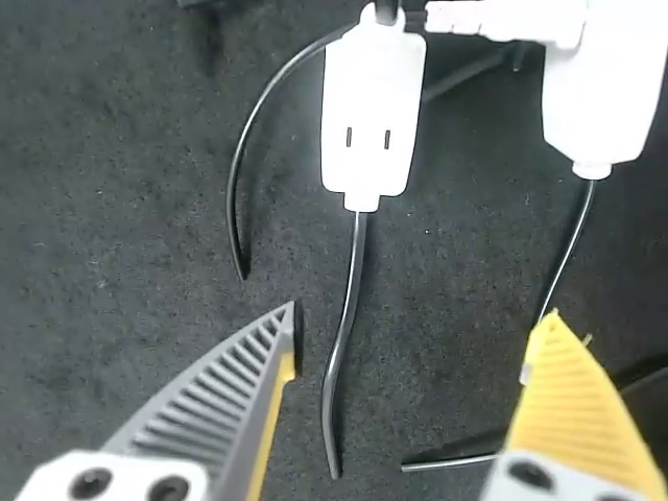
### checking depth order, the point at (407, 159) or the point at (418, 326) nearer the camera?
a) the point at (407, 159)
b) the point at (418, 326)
a)

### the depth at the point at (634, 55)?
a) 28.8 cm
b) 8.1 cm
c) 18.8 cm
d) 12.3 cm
d)

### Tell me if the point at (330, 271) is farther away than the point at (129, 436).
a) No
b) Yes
b)

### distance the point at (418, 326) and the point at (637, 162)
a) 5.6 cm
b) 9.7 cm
b)

